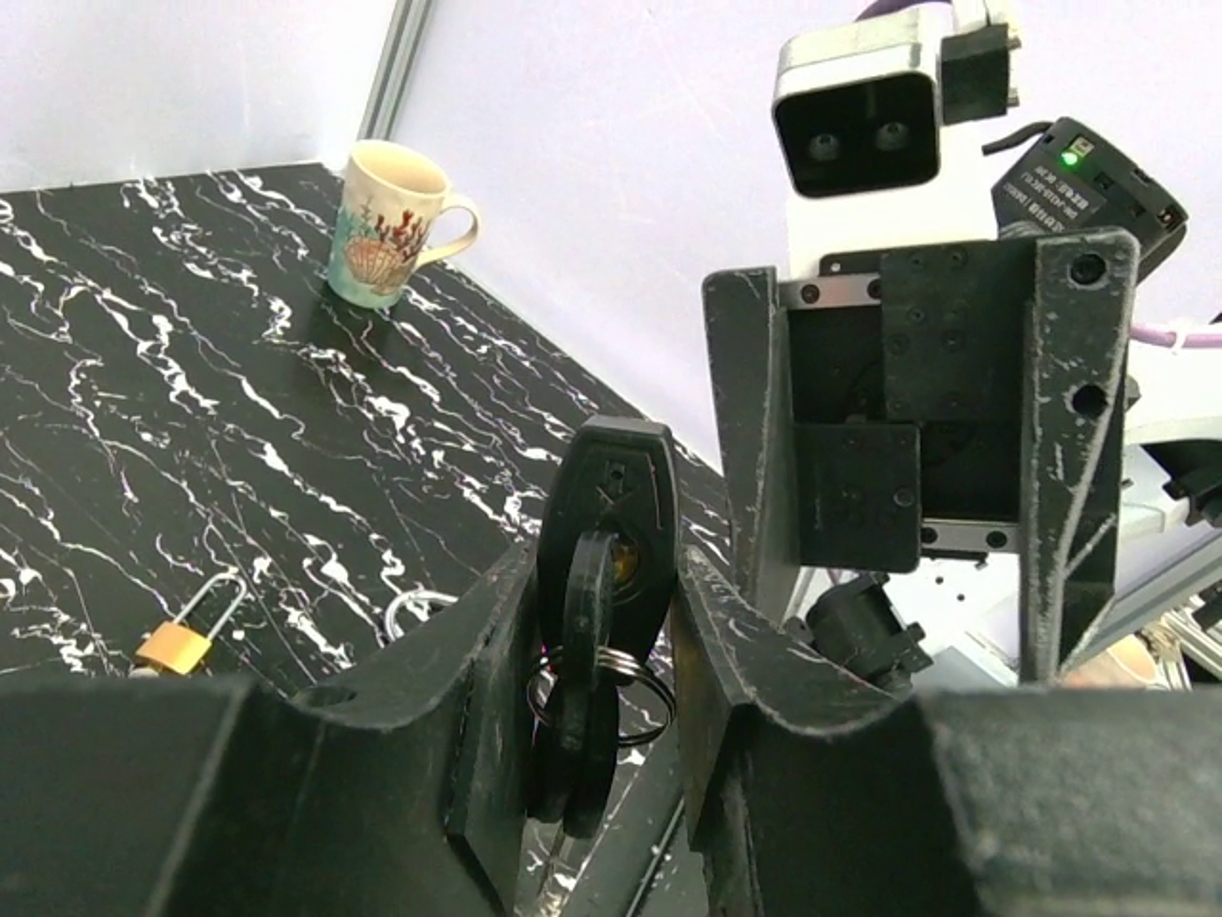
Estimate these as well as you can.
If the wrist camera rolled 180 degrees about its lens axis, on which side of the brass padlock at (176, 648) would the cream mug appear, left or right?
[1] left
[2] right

1

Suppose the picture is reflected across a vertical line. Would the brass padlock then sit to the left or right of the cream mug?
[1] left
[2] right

2

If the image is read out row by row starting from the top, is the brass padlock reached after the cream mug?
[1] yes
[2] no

1

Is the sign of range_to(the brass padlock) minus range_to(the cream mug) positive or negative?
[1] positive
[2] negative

2

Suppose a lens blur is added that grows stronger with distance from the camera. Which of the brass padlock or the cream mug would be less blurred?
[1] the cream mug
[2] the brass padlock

2

